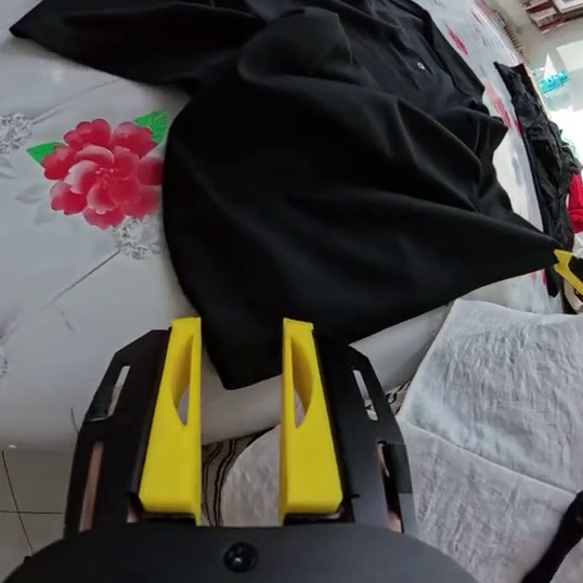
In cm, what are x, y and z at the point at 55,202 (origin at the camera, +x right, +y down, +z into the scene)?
(-14.6, -6.1, 15.1)

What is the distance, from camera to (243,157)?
212 millimetres

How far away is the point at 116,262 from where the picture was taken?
0.549 ft

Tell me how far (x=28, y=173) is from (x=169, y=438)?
197 millimetres

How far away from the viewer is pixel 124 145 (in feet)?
0.588

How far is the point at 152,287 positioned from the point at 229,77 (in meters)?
0.163

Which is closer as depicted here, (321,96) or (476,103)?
(321,96)

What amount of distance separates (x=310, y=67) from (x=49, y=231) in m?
0.236

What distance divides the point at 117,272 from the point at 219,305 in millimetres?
68

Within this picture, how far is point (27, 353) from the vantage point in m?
0.131

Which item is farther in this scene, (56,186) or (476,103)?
(476,103)

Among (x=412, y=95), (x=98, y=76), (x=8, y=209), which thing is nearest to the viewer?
(x=8, y=209)

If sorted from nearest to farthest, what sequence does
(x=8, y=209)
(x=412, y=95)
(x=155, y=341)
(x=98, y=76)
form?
(x=155, y=341), (x=8, y=209), (x=98, y=76), (x=412, y=95)

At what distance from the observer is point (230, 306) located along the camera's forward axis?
0.632 ft

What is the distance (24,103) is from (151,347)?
217 millimetres

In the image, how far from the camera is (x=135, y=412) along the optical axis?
7.1 cm

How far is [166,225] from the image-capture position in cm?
18.7

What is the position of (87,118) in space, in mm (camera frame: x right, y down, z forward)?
(-139, -128, 166)

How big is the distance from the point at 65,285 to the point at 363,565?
0.631ft

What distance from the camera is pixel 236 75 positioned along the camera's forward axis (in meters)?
0.191

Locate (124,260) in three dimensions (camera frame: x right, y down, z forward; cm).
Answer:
(-10.3, -2.1, 17.0)

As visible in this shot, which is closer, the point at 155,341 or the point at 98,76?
the point at 155,341

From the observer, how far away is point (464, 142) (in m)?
0.380
